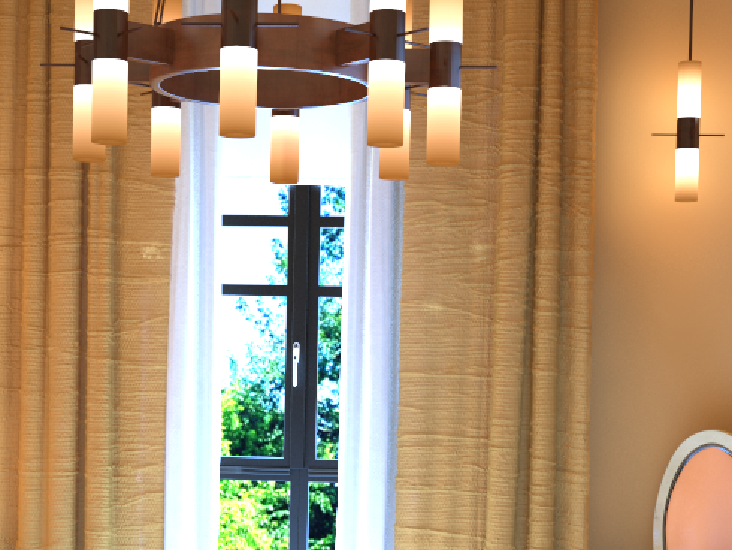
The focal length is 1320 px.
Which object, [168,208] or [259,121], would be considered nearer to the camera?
[168,208]

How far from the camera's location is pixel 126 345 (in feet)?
17.5

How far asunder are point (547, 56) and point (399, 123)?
2.19 m

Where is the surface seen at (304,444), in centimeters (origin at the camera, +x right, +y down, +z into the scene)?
(-27, 73, 567)

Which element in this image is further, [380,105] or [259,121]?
[259,121]

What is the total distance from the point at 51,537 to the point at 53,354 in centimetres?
73

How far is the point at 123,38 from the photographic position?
3.25 m

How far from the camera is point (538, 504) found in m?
5.15

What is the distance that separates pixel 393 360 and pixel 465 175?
31.2 inches

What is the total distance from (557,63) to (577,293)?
2.94 ft

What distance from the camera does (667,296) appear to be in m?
5.38

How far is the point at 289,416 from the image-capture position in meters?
5.69

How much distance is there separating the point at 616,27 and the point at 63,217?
2.35m

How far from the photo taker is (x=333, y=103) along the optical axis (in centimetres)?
381

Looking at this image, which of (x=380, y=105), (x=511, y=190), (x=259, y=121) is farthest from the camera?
(x=259, y=121)

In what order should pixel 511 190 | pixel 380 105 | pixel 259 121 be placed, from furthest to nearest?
pixel 259 121
pixel 511 190
pixel 380 105

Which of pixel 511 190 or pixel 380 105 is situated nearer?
pixel 380 105

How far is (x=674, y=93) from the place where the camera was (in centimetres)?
542

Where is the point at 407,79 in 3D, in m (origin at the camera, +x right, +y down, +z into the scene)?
(0.11, -0.51, 3.56)

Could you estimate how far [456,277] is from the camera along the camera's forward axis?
5.29 metres

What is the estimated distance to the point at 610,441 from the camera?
5.37m

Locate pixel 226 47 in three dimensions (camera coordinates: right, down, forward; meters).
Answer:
(-0.32, -0.52, 3.08)

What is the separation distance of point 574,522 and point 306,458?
1200 millimetres
